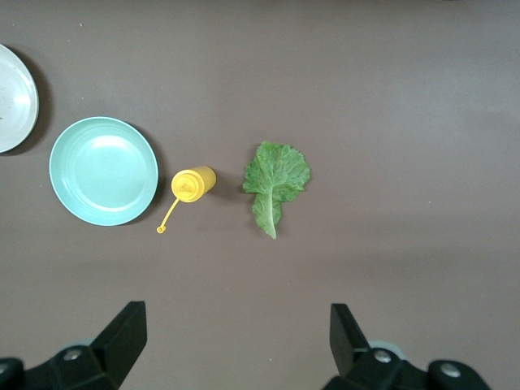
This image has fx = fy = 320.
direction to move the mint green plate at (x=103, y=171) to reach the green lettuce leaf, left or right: right
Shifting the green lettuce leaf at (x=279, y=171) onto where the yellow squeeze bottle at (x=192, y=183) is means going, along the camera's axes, 129 millimeters to the left, 28 millimeters down and 131 millimeters back.
